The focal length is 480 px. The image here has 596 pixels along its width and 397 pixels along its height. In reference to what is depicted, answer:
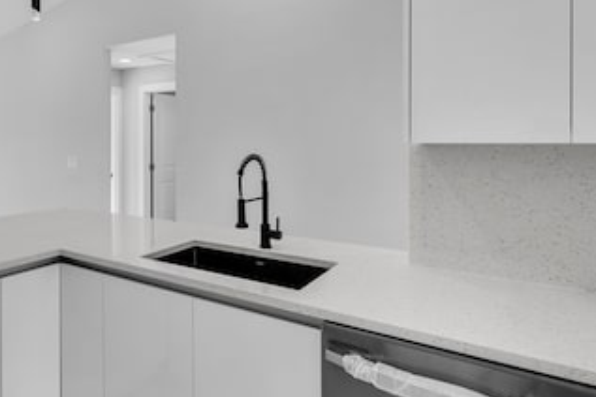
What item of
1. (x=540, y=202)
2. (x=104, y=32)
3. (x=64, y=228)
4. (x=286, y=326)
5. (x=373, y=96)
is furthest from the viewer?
(x=104, y=32)

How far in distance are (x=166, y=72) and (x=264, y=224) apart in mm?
4212

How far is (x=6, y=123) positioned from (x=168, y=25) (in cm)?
272

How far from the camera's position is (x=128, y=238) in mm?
2051

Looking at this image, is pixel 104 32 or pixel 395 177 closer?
pixel 395 177

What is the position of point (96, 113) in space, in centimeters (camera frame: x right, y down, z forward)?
(-205, -86, 450)

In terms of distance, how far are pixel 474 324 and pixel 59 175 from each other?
15.1 feet

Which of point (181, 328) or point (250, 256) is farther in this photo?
point (250, 256)

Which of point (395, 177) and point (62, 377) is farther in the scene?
point (395, 177)

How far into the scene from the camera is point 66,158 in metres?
4.72

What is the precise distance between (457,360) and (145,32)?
385 centimetres

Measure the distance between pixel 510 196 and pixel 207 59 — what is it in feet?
9.23

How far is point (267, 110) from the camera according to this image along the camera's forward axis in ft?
12.2

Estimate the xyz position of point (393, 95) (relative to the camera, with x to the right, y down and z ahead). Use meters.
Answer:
(0.59, -0.70, 3.33)

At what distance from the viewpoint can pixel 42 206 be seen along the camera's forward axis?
4.99m

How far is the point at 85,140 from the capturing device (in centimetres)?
458

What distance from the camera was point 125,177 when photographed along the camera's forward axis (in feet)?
19.1

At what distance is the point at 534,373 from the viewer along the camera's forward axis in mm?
1178

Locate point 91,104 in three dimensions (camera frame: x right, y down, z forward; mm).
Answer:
(-2129, -961, 4515)

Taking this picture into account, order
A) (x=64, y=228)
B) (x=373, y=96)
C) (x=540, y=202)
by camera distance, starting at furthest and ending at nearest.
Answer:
(x=373, y=96) > (x=64, y=228) > (x=540, y=202)

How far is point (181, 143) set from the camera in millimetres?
4012

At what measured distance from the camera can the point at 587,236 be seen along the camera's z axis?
165 cm

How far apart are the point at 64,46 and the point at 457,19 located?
14.6ft
